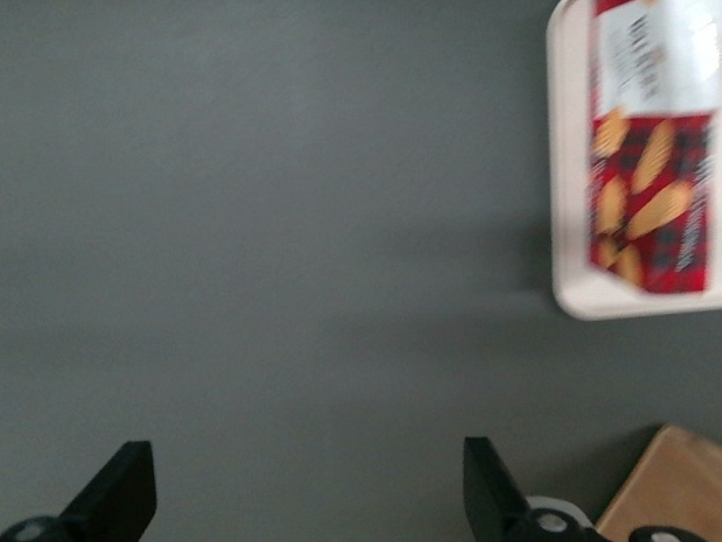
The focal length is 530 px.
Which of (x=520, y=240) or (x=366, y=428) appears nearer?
(x=520, y=240)

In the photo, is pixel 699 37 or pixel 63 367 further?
pixel 63 367

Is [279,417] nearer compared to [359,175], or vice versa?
[359,175]

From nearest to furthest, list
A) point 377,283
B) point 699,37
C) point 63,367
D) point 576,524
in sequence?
1. point 576,524
2. point 699,37
3. point 377,283
4. point 63,367

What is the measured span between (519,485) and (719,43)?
0.404 metres

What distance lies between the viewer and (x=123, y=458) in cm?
13.3

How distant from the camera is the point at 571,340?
1.575 ft

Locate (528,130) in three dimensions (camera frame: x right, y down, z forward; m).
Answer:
(0.136, -0.114, 0.434)

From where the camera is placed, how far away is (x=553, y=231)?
1.491ft

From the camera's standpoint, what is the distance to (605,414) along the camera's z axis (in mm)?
498

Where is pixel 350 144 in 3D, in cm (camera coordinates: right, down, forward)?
(-0.9, -10.6, 44.3)

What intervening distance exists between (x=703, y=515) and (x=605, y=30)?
378 mm

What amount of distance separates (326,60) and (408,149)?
97 millimetres

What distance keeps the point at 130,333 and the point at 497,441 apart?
14.42 inches

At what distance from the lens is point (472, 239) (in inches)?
18.09

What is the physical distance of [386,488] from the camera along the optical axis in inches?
20.83

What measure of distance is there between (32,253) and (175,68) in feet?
0.719

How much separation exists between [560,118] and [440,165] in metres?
0.101

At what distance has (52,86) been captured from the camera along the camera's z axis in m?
0.439

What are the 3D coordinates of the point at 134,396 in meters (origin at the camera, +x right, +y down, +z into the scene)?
(-0.224, 0.124, 0.514)

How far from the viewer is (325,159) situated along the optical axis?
446 millimetres

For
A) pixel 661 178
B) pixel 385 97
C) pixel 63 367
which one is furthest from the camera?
pixel 63 367

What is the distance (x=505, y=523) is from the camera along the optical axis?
0.112 metres
